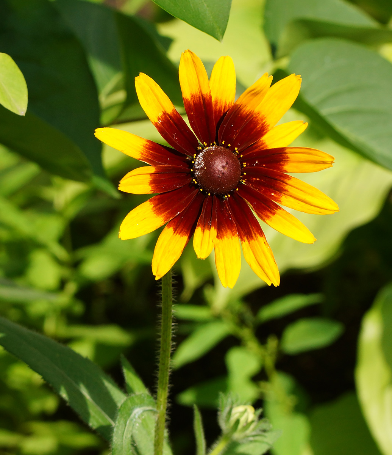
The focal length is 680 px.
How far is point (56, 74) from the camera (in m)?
0.292
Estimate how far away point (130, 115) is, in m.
0.303
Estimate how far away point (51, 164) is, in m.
0.286
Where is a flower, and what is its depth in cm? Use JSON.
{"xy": [219, 170], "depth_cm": 22.0}
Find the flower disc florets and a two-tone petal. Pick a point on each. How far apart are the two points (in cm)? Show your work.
Flower disc florets: pixel (217, 170), depth ~ 22.0 cm
Two-tone petal: pixel (197, 97), depth ~ 21.7 cm
Difference across the image ~ 2.4 cm
Depth difference = 22.0 - 21.7 = 0.3 cm
Distance = sqrt(difference across the image**2 + depth difference**2) = sqrt(2.4**2 + 0.3**2) = 2.4 cm
